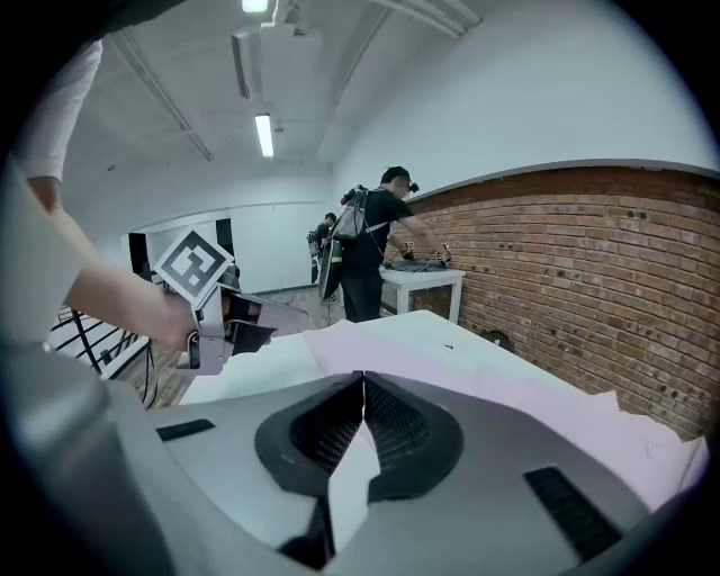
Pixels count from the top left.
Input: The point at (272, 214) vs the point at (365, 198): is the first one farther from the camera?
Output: Yes.
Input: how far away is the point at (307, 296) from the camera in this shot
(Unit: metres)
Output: ~3.42 metres.
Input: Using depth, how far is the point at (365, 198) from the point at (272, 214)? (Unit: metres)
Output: ~3.36 metres.
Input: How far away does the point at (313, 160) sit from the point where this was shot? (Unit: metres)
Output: ~3.43 metres.
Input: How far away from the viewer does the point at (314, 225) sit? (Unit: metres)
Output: ~3.82 metres.
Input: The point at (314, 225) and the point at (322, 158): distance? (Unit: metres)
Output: ~1.64 metres.
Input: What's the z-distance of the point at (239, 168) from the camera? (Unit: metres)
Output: ~2.86 metres.
